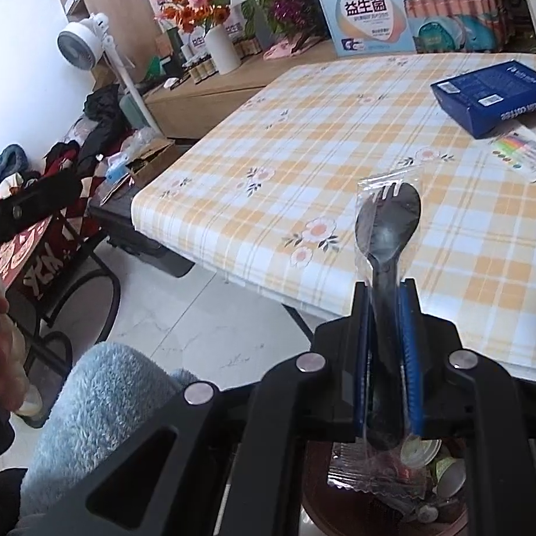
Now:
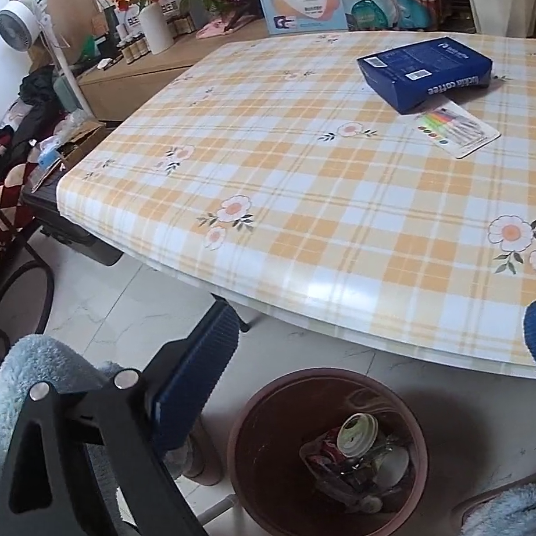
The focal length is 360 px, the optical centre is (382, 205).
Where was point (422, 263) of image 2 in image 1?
[499, 283]
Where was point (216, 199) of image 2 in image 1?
[300, 221]
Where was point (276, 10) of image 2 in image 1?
[343, 33]
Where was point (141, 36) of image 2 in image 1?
[207, 57]
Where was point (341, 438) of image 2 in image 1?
[405, 449]
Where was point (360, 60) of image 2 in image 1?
[434, 85]
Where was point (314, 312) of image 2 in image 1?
hidden
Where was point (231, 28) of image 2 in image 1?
[298, 50]
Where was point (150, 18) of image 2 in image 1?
[216, 40]
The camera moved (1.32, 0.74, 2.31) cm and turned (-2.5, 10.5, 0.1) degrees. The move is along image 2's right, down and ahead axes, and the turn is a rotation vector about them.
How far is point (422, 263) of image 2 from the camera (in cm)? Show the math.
In image 1: (499, 283)
Lens distortion: too large to triangulate
Estimated depth ≈ 27.9 cm
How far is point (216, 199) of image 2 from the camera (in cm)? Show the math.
In image 1: (300, 221)
Lens distortion: too large to triangulate
Estimated depth ≈ 36.3 cm
